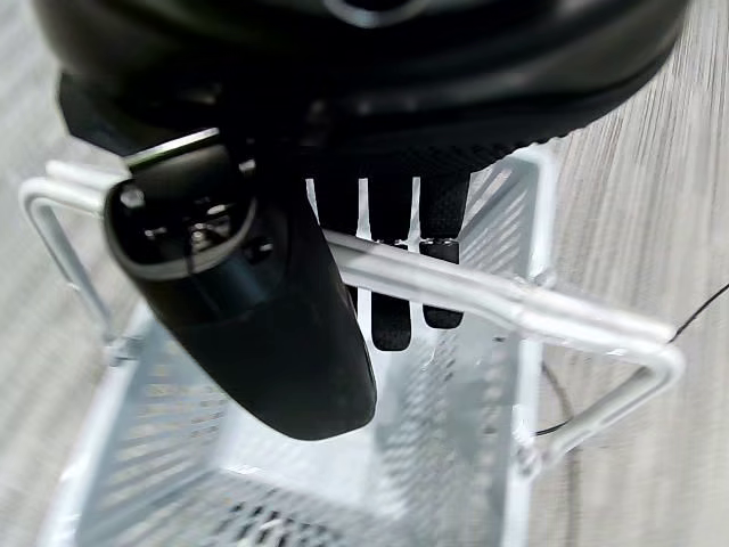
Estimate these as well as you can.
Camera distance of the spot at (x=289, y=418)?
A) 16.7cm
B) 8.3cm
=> B
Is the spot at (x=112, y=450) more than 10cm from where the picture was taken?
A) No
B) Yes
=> B
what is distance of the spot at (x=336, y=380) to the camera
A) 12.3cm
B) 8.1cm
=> B
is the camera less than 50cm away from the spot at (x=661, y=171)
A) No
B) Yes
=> A
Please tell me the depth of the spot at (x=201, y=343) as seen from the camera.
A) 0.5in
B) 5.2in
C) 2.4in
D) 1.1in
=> C
